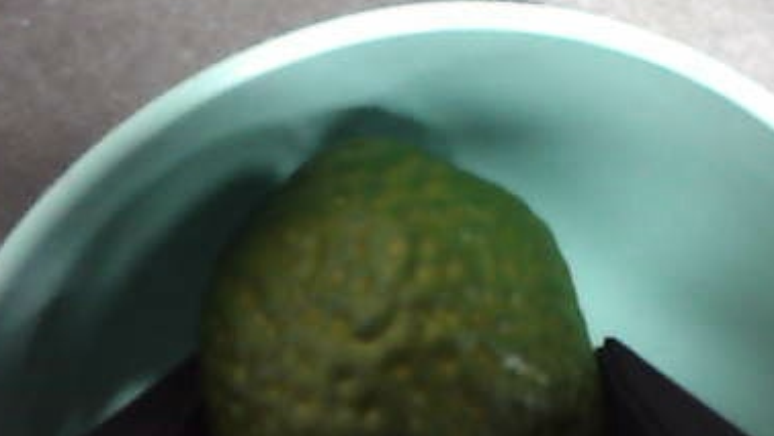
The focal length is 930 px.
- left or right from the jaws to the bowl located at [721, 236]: right
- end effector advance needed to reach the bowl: 1.2 centimeters
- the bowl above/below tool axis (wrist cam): 1.4 centimeters up
